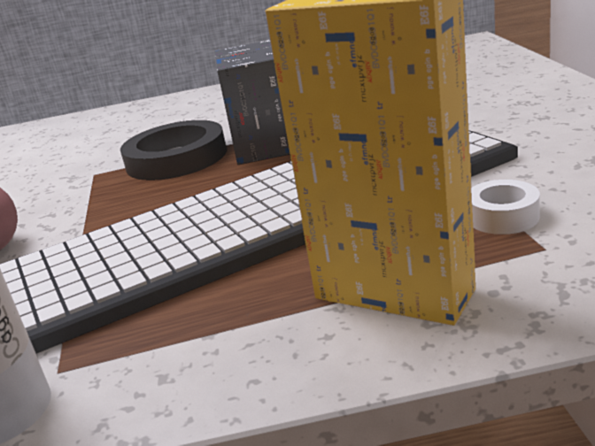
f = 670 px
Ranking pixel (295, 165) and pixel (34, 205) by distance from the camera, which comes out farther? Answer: pixel (34, 205)
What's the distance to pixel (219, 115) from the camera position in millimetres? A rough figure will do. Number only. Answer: 840
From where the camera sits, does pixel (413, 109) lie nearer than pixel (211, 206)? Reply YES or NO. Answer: YES.
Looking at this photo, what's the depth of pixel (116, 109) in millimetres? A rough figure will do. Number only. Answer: 947
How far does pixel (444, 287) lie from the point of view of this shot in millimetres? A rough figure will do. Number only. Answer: 381
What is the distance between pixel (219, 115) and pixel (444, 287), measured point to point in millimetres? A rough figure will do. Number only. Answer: 523
